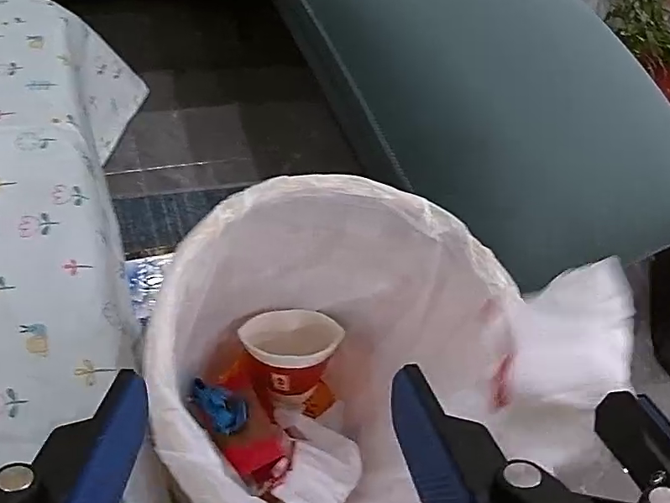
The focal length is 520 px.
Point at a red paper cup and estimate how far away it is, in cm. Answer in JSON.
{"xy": [290, 344], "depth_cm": 43.7}
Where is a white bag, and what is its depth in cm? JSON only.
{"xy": [383, 260], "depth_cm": 37.6}
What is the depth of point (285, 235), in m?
0.350
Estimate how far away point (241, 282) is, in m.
0.385
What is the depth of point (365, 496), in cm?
38.9
